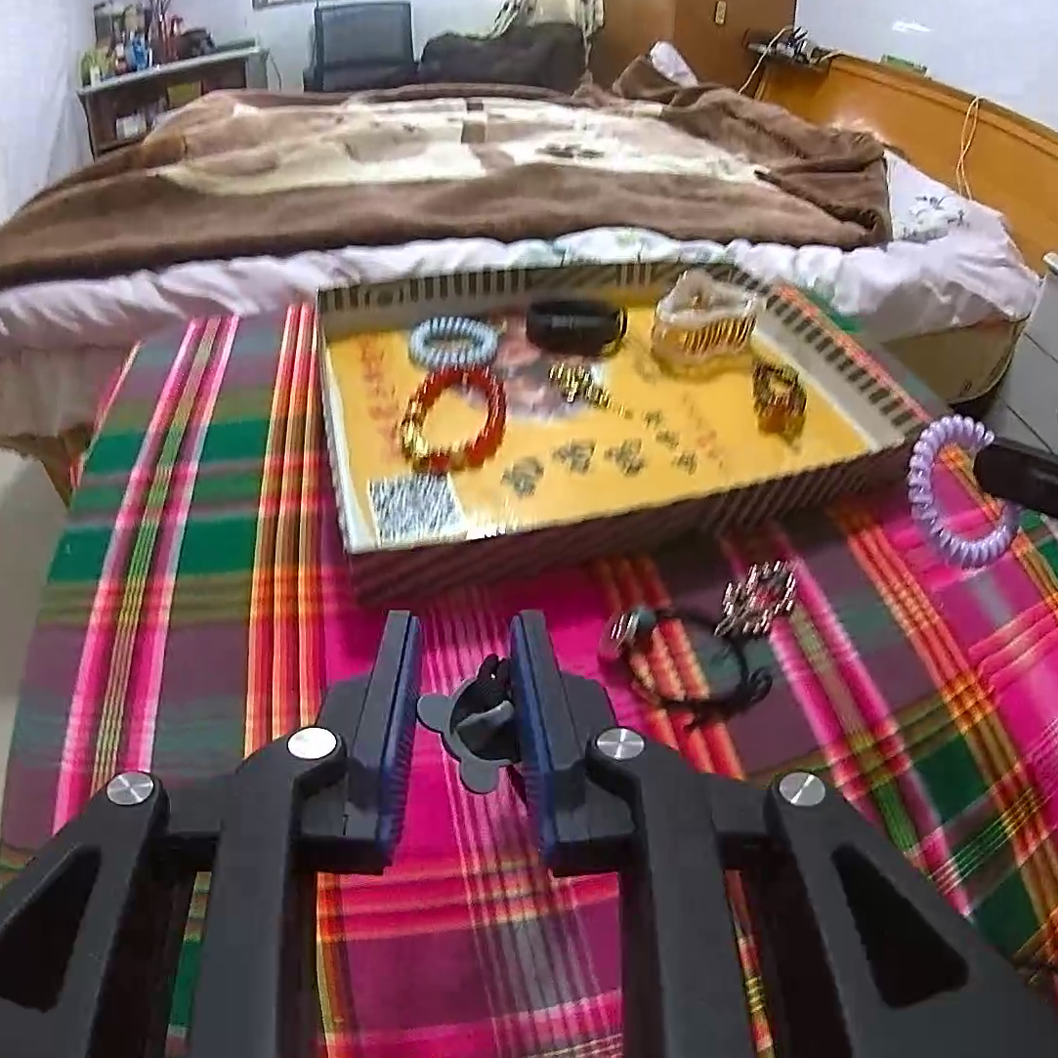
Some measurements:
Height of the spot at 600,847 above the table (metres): 0.119
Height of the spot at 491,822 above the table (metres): 0.000
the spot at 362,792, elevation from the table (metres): 0.118
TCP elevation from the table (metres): 0.083
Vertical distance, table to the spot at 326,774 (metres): 0.119
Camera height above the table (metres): 0.198
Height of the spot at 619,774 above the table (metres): 0.120
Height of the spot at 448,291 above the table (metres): 0.017
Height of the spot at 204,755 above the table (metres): 0.000
